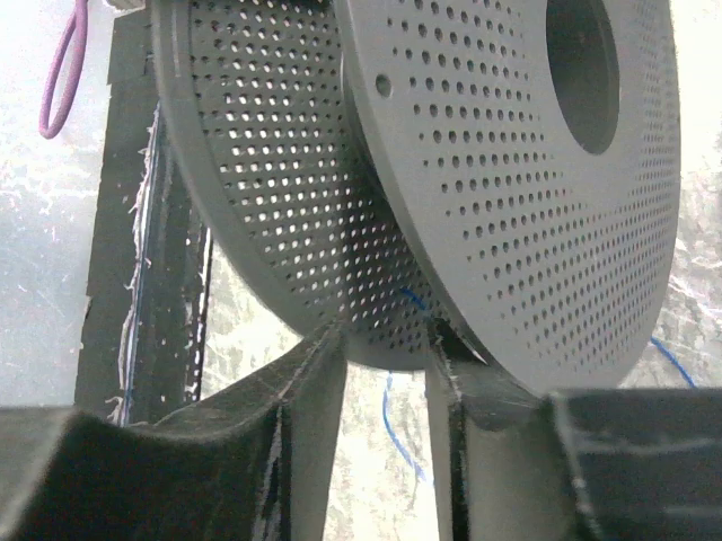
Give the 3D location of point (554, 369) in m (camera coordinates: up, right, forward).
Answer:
(-0.029, 0.057, 0.140)

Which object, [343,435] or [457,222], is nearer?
[457,222]

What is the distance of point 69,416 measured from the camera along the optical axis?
0.036m

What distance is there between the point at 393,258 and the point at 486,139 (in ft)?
0.175

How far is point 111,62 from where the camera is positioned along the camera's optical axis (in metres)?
0.453

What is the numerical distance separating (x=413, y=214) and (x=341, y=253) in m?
0.052

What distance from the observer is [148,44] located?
0.437m

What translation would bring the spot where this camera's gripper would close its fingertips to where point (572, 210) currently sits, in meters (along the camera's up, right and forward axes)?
(0.037, 0.061, 0.003)

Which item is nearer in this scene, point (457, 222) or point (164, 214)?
point (457, 222)

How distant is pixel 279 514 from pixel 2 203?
52.5cm

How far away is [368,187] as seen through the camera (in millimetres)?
159

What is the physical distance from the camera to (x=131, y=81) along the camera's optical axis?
0.438 meters

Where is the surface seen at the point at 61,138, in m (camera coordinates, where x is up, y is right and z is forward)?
(0.120, -0.269, 0.463)

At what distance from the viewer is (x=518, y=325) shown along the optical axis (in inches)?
5.12

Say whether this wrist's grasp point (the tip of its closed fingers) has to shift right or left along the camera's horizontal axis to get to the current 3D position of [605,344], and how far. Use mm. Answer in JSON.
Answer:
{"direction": "right", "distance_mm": 77}

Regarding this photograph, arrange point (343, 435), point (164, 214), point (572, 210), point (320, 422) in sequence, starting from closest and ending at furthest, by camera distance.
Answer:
point (320, 422), point (572, 210), point (343, 435), point (164, 214)

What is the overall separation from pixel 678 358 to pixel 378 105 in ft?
0.772

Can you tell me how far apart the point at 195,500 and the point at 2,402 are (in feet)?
1.586

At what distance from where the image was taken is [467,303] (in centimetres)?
11.6

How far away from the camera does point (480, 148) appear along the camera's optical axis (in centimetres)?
12.1

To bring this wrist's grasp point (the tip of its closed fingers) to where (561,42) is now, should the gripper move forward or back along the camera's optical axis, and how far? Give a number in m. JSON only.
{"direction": "forward", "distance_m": 0.030}

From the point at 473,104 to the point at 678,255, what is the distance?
200 mm

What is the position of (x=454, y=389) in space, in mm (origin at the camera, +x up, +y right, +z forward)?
(-21, 17, 87)

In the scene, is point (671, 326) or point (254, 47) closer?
point (254, 47)

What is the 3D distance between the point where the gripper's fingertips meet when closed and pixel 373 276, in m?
0.019

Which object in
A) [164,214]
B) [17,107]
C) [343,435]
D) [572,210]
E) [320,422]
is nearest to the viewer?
[320,422]

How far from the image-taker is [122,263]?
40.8 cm
